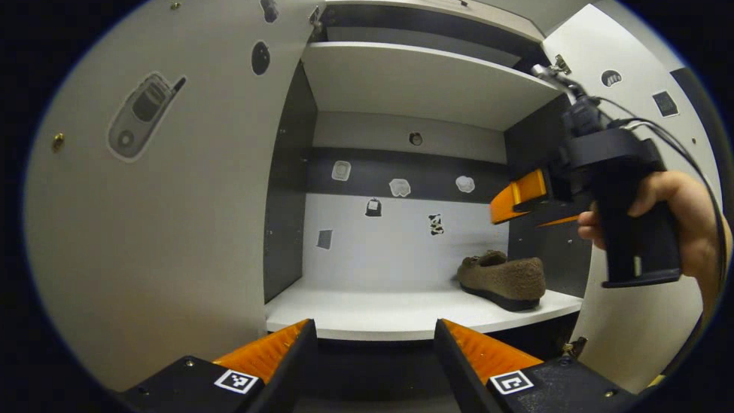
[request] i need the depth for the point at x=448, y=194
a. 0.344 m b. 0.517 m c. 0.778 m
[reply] b. 0.517 m
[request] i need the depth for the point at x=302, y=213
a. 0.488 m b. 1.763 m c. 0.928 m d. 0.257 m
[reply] a. 0.488 m
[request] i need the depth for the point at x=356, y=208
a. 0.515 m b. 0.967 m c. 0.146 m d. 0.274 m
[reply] a. 0.515 m
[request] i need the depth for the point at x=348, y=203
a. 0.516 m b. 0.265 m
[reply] a. 0.516 m
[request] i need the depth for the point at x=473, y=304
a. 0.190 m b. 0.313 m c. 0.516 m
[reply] b. 0.313 m
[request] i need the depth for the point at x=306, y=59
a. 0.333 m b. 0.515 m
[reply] a. 0.333 m
